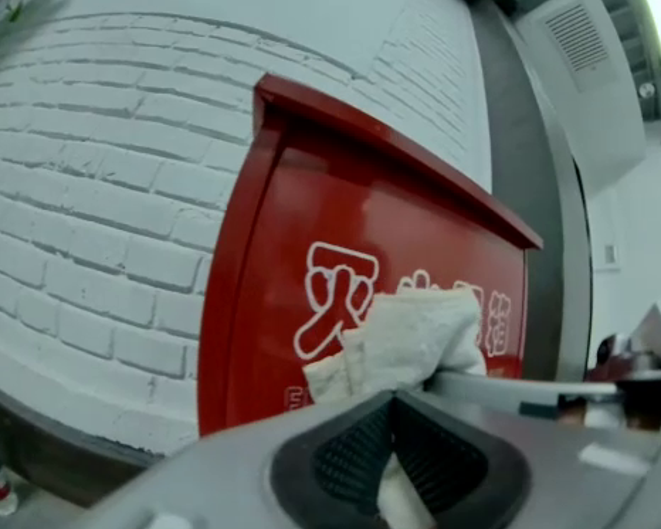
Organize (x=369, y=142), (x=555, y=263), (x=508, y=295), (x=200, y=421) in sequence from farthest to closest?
(x=555, y=263), (x=508, y=295), (x=369, y=142), (x=200, y=421)

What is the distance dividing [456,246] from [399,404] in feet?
0.458

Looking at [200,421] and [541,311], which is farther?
[541,311]

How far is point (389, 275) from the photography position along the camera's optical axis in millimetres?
139

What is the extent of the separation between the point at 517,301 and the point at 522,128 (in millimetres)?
634

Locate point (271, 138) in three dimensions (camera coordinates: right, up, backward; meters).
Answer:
(-0.040, 0.081, -0.131)

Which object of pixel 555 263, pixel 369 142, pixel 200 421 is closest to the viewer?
pixel 200 421

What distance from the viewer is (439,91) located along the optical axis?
0.548 m

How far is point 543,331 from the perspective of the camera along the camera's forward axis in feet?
0.941

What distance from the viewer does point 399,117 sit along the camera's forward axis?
0.472 m

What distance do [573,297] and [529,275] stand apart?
0.111 meters

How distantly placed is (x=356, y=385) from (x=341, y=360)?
17 millimetres

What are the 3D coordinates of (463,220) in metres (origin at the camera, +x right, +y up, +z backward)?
(0.121, 0.044, -0.173)

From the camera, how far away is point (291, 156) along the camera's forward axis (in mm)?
134

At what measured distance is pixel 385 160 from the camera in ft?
0.499

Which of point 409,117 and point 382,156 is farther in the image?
point 409,117

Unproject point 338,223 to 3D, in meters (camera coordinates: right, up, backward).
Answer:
(0.005, 0.026, -0.135)

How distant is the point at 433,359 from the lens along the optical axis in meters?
0.103

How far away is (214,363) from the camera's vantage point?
10.3cm

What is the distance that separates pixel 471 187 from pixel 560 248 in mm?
381

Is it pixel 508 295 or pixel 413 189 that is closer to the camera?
pixel 413 189

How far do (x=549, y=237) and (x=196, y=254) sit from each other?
687mm

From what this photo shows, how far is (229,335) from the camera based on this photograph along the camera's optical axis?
108mm
